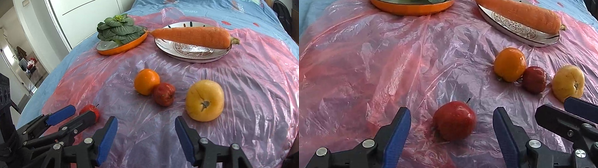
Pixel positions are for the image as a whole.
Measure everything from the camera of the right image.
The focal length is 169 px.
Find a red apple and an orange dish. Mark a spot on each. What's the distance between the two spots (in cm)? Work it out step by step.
Red apple: at (454, 120), depth ≈ 11.8 cm
Orange dish: at (411, 6), depth ≈ 23.9 cm
Difference in the image plane ≈ 14.5 cm
Depth difference = 23.9 - 11.8 = 12.1 cm
Straight-line distance = √(difference in the image plane² + depth difference²) = √(14.5² + 12.1²) = 18.9 cm
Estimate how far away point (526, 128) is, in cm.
14.3
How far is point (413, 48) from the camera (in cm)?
17.7
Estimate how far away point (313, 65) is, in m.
0.13
